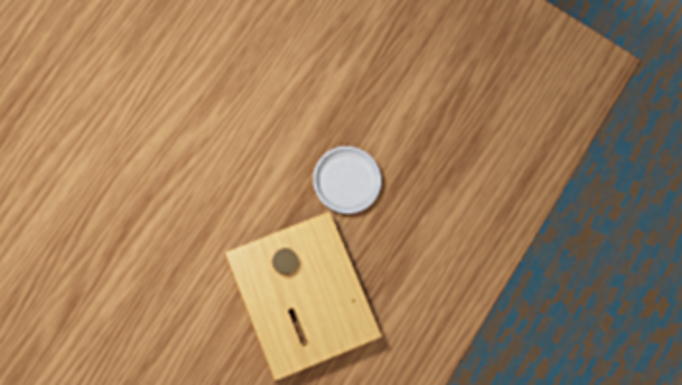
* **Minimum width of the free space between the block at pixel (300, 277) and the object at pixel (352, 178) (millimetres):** 7
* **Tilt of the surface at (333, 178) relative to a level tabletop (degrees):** 0
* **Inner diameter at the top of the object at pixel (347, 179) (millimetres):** 78
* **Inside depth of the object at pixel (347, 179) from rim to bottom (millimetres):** 14
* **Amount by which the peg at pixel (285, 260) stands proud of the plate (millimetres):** 11
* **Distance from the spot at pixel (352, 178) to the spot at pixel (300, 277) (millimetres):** 147
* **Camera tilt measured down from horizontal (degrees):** 77
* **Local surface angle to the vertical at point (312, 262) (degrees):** 90
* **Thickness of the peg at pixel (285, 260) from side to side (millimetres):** 31
